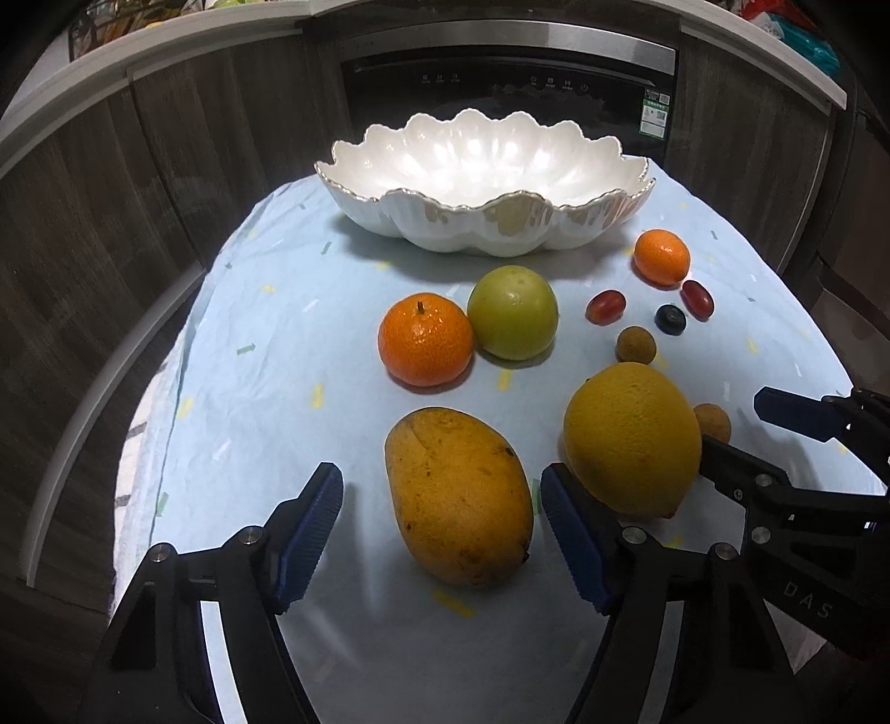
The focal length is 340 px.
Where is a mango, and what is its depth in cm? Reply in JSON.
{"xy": [461, 499], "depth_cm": 10.1}
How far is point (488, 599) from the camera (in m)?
0.107
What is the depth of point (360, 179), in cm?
26.8
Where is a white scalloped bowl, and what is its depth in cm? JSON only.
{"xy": [567, 182], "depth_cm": 29.4}
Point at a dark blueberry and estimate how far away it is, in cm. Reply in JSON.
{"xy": [668, 318], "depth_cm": 17.7}
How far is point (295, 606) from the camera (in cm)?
10.6
